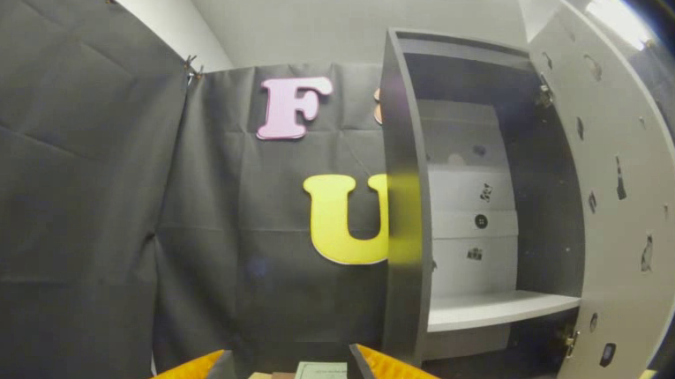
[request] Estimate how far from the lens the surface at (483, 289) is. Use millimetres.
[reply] 665
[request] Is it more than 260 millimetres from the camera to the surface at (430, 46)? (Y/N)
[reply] Y
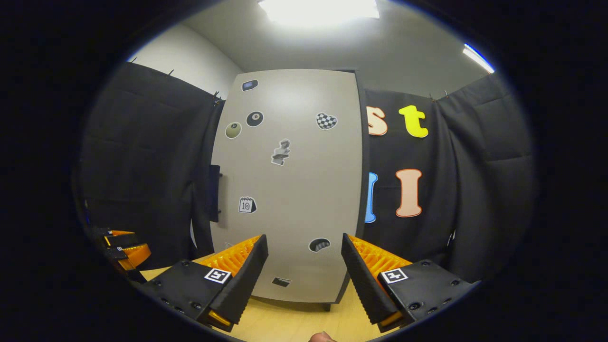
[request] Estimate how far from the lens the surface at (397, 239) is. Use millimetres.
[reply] 663
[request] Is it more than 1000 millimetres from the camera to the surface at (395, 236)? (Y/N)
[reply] N
